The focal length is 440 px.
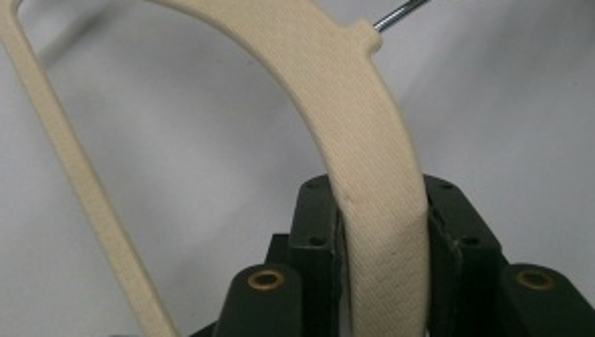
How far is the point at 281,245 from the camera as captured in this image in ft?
0.259

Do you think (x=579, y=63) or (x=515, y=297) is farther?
(x=579, y=63)

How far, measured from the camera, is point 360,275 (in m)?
0.078

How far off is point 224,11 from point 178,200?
54 mm

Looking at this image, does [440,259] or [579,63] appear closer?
[440,259]

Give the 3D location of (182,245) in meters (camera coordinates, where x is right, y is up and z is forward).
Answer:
(-0.029, -0.020, 0.115)

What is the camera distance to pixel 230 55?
13.8 centimetres

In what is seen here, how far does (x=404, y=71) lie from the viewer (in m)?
0.135

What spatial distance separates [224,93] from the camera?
133 millimetres

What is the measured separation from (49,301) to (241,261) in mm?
47

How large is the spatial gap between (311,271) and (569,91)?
0.364ft

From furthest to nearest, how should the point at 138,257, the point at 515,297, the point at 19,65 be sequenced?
the point at 19,65 → the point at 138,257 → the point at 515,297

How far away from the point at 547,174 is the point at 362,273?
0.075 meters

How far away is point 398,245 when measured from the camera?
0.253 feet

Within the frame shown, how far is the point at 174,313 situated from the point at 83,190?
1.54 inches

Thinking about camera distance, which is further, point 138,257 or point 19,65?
point 19,65

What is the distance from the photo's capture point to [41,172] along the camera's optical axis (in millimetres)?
124

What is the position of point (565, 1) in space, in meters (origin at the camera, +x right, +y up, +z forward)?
(0.093, 0.058, 0.146)

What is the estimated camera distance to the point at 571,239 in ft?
0.368

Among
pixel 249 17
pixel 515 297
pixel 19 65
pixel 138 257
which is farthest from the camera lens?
pixel 19 65

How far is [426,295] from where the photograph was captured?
0.077m

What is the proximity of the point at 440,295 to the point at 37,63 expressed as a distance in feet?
0.414

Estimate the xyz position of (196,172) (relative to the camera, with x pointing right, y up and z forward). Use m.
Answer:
(-0.027, -0.001, 0.123)
